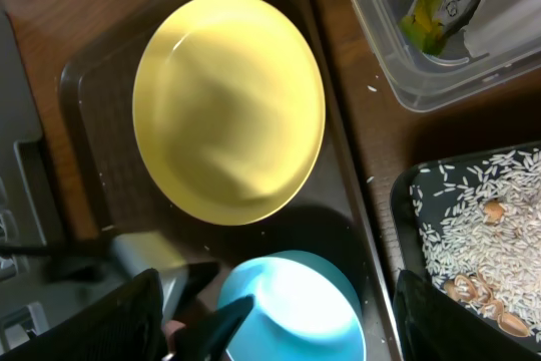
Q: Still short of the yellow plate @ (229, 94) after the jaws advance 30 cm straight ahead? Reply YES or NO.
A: NO.
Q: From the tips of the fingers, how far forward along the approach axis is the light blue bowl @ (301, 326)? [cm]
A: 13.3 cm.
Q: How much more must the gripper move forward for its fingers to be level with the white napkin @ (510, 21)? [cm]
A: 10.9 cm.
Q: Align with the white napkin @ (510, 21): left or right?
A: Right.
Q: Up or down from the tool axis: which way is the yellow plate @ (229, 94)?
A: Up.
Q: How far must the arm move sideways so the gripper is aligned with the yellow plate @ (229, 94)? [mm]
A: 39 mm to the left.
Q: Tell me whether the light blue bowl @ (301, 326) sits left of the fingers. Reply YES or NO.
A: NO.
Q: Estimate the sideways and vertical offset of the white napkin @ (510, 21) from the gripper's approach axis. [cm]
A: 11.8 cm to the right, then 7.6 cm up.
